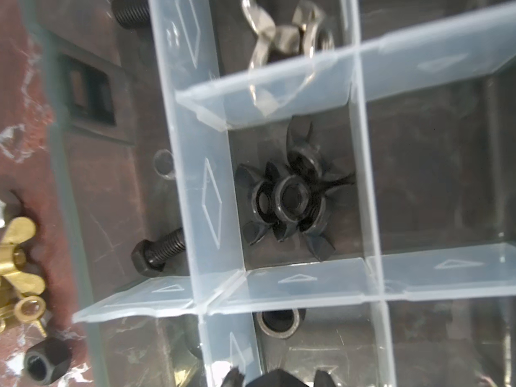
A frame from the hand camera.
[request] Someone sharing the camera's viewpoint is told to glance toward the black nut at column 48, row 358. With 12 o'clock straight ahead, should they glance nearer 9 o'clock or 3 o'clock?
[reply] 9 o'clock
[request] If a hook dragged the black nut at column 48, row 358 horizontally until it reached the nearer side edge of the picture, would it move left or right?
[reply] left
